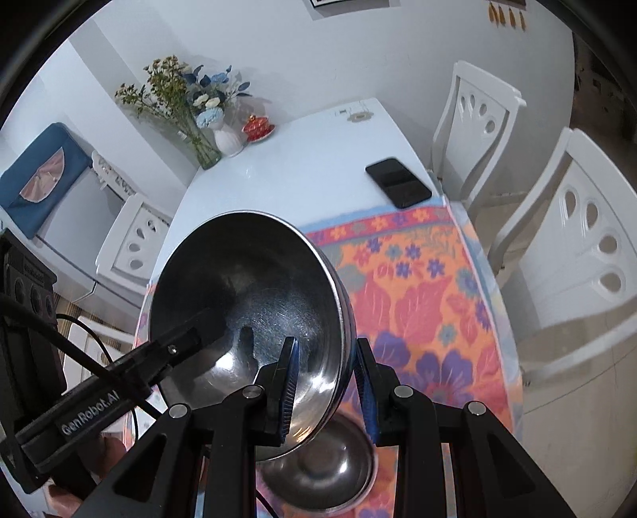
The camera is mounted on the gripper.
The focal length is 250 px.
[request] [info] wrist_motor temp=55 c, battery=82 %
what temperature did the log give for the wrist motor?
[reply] the log put the wrist motor at 55 c.
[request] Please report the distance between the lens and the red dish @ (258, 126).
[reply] approximately 28.7in
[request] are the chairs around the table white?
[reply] yes, they're white
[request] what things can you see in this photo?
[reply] there are two metal bowls, a phone, vases with flowers, a small red item, a patterned cloth, a white table and some white chairs.
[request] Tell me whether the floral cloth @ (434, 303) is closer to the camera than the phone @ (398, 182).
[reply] yes
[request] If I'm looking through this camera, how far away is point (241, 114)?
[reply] approximately 29.9in
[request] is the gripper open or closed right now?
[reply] the gripper is open, with a gap between its two fingers.
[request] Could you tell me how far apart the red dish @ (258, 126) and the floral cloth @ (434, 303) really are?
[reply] approximately 31.9in
